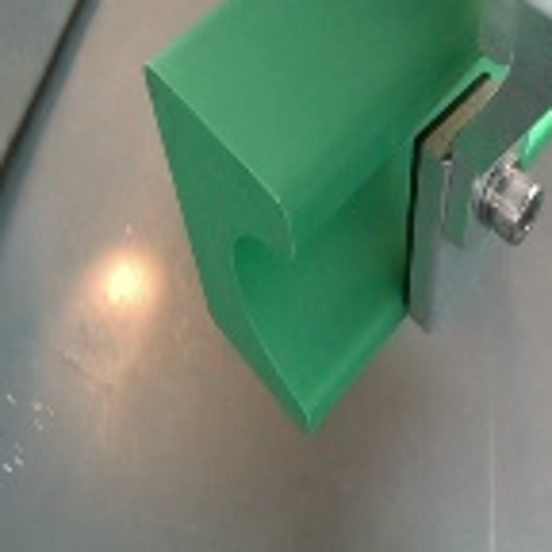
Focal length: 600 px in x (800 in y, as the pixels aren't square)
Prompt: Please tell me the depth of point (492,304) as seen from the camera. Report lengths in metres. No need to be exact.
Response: 0.27 m

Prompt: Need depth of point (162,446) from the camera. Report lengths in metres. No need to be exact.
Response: 0.25 m

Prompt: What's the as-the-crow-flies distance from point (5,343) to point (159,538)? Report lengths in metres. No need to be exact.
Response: 0.10 m

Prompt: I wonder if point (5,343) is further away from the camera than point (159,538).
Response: yep

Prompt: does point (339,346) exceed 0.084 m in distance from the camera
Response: yep

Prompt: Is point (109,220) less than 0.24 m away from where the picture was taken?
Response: nope

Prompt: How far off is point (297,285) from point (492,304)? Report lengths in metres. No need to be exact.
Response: 0.16 m

